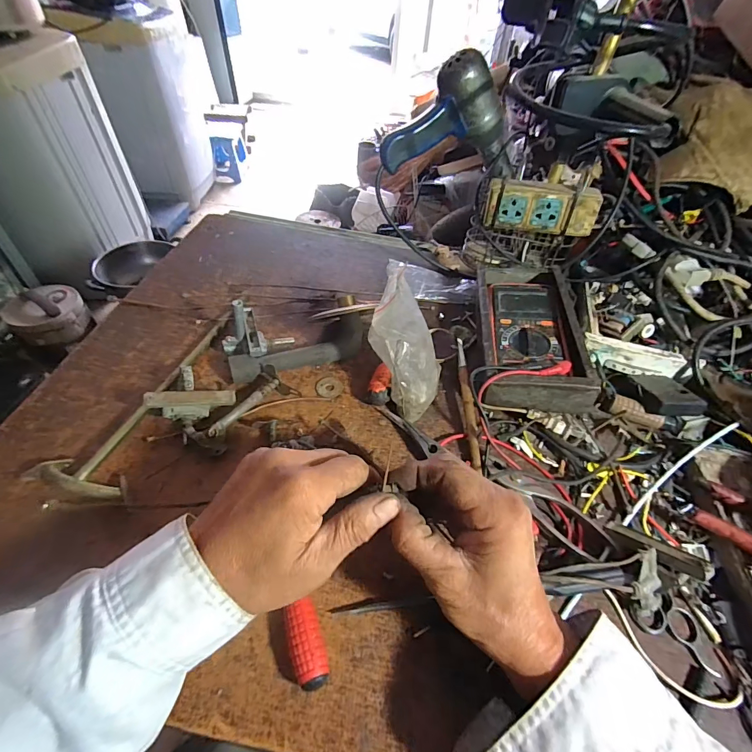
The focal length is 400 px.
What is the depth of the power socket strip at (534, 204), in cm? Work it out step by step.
Edge pixels: (485, 202), (598, 214)
True size ~ 14.5 cm
Size in the image = sqrt((598 - 485)**2 + (214 - 202)**2) = 114 px
Distance from the camera = focal length * true size / size in the image = 400 * 14.5 / 114 = 50.9 cm
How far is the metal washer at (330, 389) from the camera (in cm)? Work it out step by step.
Edge pixels: (314, 387), (343, 387)
True size ~ 3.1 cm
Size in the image = 343 - 314 = 29 px
Distance from the camera = focal length * true size / size in the image = 400 * 3.1 / 29 = 42.8 cm
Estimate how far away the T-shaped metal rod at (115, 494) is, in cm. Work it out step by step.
Edge pixels: (23, 479), (230, 313)
True size ~ 26.5 cm
Size in the image = sqrt((230 - 23)**2 + (479 - 313)**2) = 265 px
Distance from the camera = focal length * true size / size in the image = 400 * 26.5 / 265 = 40.0 cm
